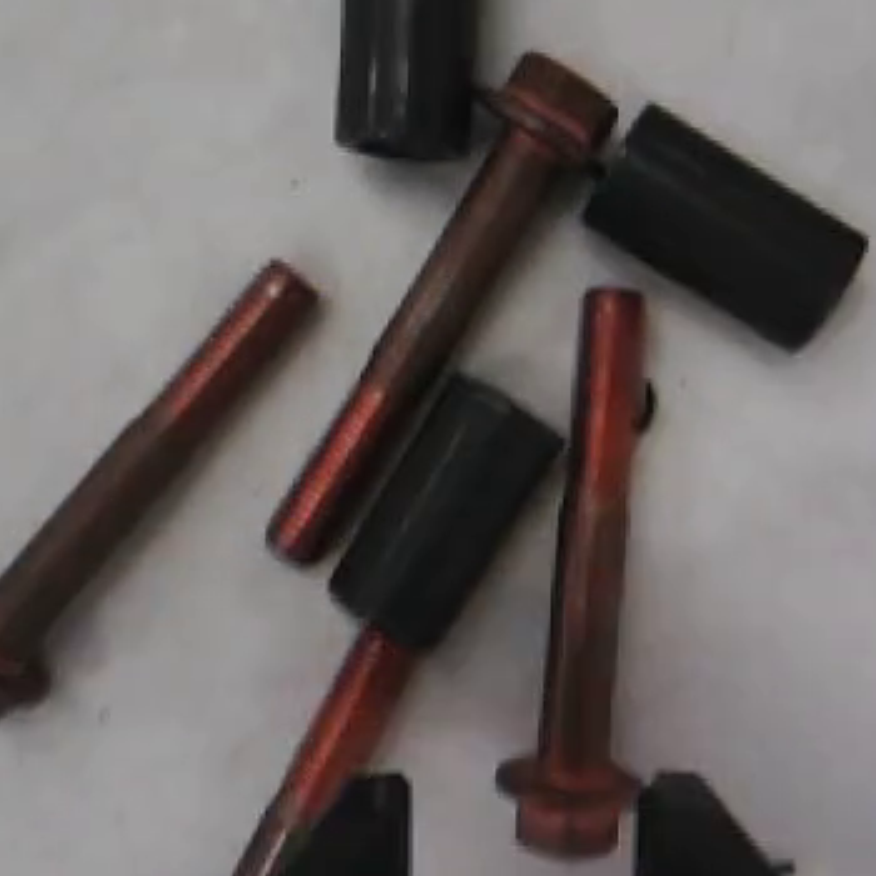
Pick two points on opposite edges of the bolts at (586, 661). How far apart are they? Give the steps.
True span ≈ 7.2 cm
Endpoints: (552, 853), (648, 326)
Span in pixels = sqrt((648 - 552)^2 + (853 - 326)^2) = 536 px
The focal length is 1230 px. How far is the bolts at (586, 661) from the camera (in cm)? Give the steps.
Depth = focal length * true span / span in pixels = 1230 * 7.2 / 536 = 16.5 cm
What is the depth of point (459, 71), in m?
0.156
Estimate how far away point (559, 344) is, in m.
0.171
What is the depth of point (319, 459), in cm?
16.6
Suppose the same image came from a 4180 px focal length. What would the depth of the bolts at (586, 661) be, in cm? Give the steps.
Depth = focal length * true span / span in pixels = 4180 * 7.2 / 536 = 56.1 cm
